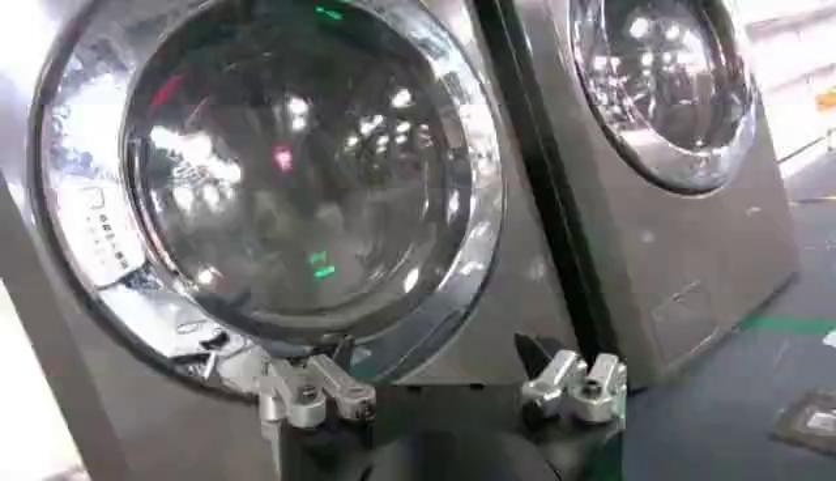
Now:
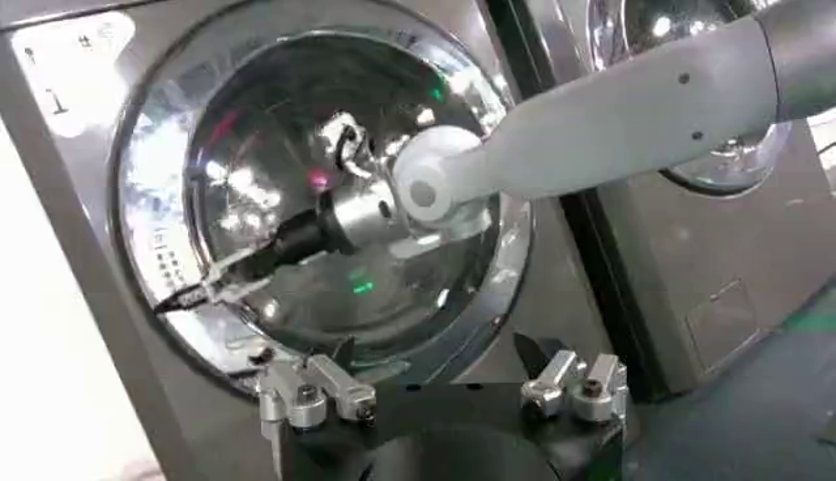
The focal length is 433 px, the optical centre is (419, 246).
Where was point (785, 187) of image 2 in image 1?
[747, 192]
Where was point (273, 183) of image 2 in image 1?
[233, 156]
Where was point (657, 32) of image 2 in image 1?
[635, 31]
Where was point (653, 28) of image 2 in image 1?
[631, 26]
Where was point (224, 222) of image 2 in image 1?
[171, 195]
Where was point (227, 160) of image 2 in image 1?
[176, 124]
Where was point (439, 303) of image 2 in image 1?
[403, 290]
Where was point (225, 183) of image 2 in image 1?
[174, 151]
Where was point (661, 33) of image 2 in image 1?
[639, 33]
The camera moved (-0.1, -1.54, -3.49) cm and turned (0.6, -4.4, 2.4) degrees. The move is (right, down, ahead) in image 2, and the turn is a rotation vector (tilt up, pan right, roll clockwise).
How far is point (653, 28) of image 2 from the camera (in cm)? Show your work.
In image 1: (631, 26)
Lens distortion: small
With the camera's turn undone = (631, 26) rotated by (-0.6, 4.4, -2.4) degrees = (663, 13)
Disparity in y = 13 − 28 = -15 px
Pixels from centre = 13 − 246 = -233 px
Depth = (focal length × move down − pixels from centre × move ahead) / disparity = (433 × (-1.54) − (-233) × (-3.49)) / (-15) = (-666.82 − 813.17) / (-15) = -1479.99 / (-15) = 98.7 cm
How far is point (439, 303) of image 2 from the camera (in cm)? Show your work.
In image 1: (403, 290)
Lens distortion: small
With the camera's turn undone = (403, 290) rotated by (-0.6, 4.4, -2.4) degrees = (438, 295)
Disparity in y = 295 − 303 = -8 px, too small to triangulate
Depth ≈ 59.4 cm
